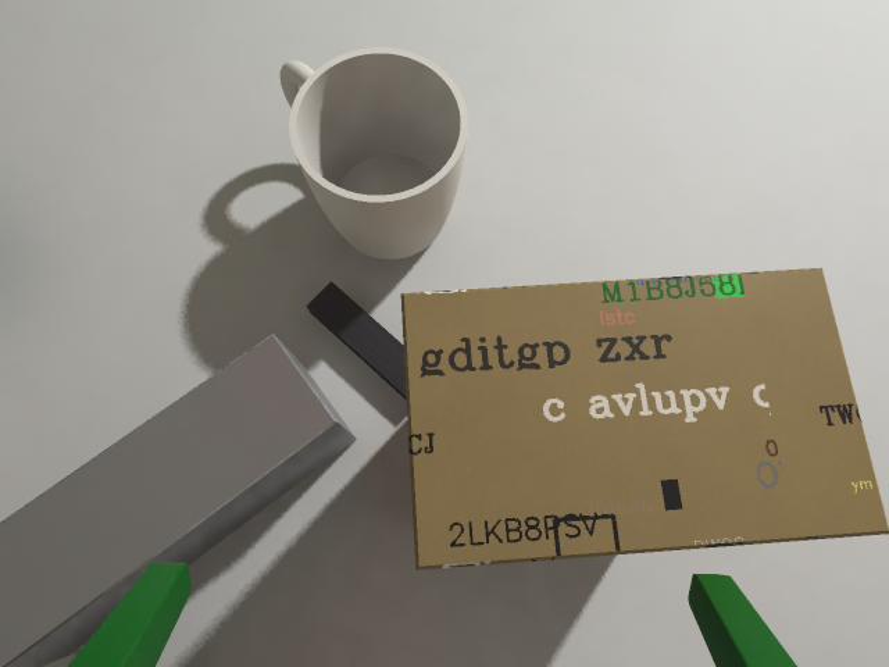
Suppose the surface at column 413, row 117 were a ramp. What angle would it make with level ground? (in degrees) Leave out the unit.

85

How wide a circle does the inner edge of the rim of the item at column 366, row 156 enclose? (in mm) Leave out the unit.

72

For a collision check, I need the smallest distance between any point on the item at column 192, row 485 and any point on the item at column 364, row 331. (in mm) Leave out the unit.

23

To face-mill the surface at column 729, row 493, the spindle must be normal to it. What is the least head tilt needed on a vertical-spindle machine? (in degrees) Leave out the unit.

0

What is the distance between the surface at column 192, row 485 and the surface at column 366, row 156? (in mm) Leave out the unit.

198

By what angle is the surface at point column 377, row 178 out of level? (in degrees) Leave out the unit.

0

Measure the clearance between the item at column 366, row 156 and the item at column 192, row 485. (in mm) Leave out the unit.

63

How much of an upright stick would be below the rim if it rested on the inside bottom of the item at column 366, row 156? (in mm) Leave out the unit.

72

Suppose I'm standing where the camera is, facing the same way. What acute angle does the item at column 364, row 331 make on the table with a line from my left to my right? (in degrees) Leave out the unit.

42

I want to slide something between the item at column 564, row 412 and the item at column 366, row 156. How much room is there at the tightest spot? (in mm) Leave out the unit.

75

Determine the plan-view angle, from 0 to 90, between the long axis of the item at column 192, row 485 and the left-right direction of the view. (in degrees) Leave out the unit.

38

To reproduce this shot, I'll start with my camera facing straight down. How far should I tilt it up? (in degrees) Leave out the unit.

16

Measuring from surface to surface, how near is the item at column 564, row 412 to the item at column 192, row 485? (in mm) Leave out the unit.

32

